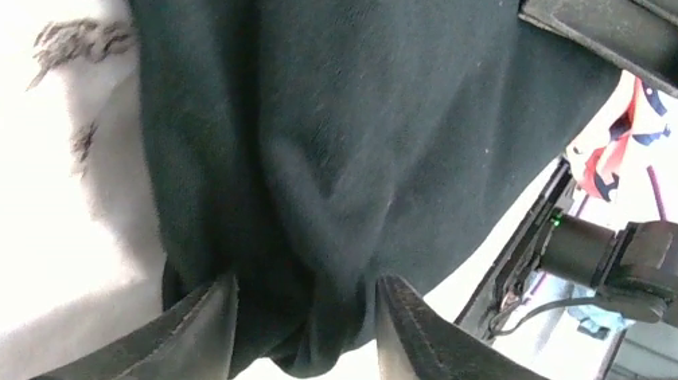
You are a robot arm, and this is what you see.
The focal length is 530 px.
The approach-axis offset between the TCP and the black garment near x=351, y=100 is 0.026 metres.
To be in line with the black garment near x=351, y=100, the fingertips should slide 0.012 metres to the right.
